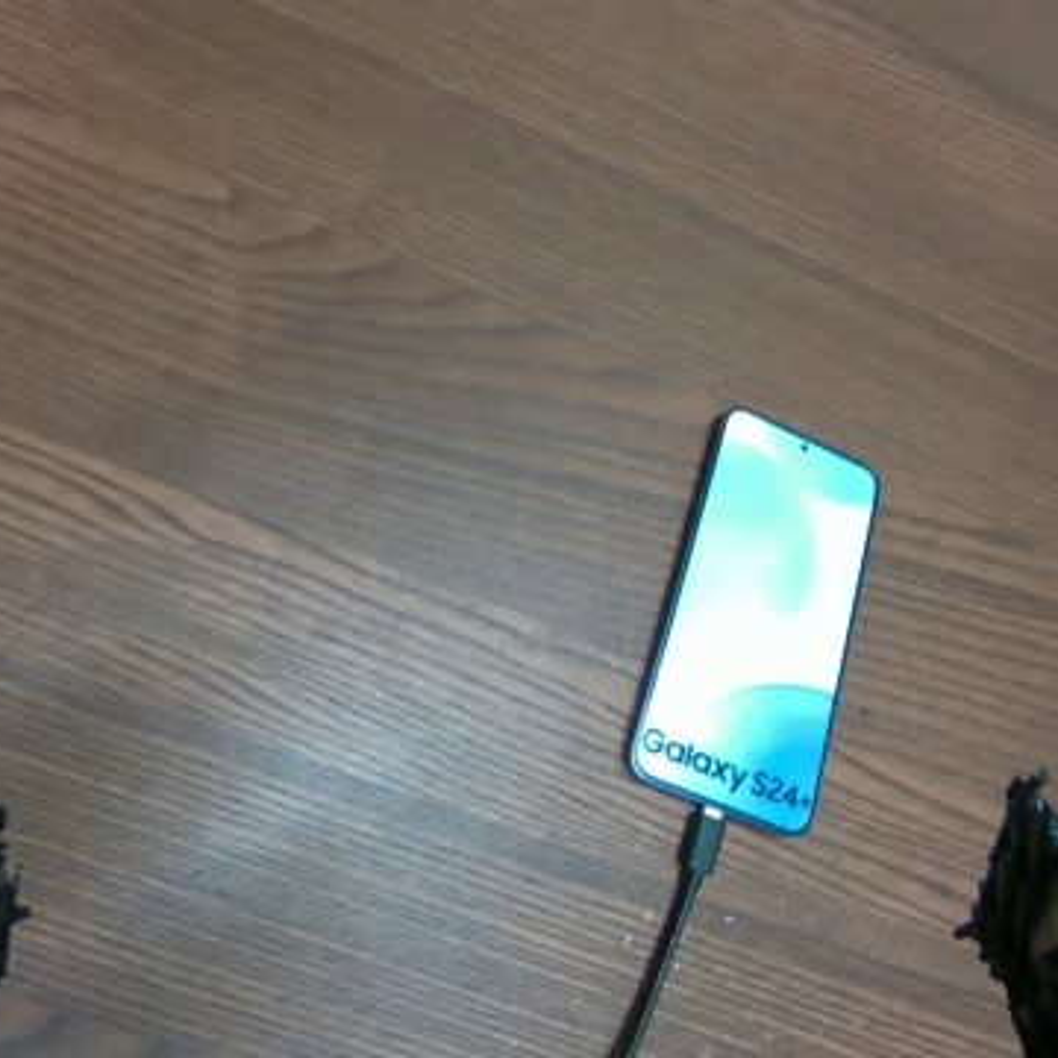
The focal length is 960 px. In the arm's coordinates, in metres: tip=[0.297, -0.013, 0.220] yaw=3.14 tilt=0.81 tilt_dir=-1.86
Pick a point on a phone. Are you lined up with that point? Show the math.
Phone: at (742, 695)
Going straight down, the gripper lands at: (260, 848)
Offset right in the picture ≈ 0.171 m
Offset up in the picture ≈ 0.055 m
Picture right, in the arm's axes = (cos(yaw), sin(yaw)) = (cos(3.14), sin(3.14)) = (-1.000, 0.002)
Picture up, in the arm's axes = (-sin(yaw), cos(yaw)) = (-0.002, -1.000)
Move = offset right × picture right + offset up × picture up = 0.171 × (-1.000, 0.002) + 0.055 × (-0.002, -1.000) = (-0.171, -0.055) m
Target = tip + move = (0.297, -0.013) + (-0.171, -0.055) = (0.126, -0.068) m
Length of the move = √((-0.171)² + (-0.055)²) = 0.180 m
Lined up (within 0.02 m)? 0.180 ≥ 0.02, so no
